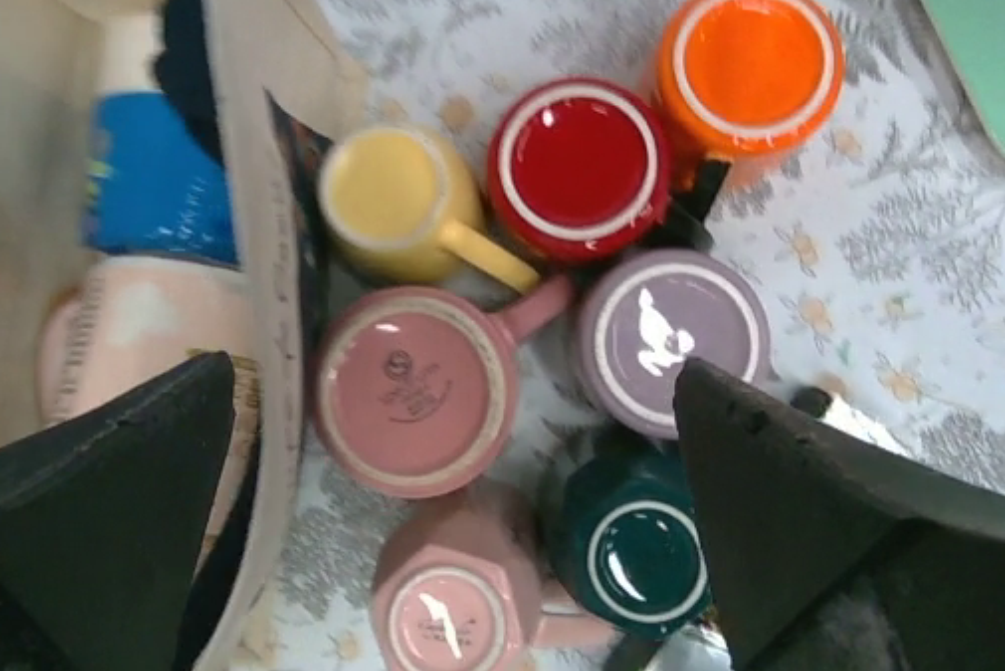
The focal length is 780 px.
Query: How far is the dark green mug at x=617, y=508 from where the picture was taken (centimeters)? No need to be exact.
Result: 30
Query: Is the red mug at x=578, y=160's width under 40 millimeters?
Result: no
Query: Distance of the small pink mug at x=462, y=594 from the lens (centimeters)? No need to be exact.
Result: 31
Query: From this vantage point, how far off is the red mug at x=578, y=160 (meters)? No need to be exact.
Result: 0.35
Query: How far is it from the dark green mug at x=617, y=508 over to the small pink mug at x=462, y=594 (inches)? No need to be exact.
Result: 3
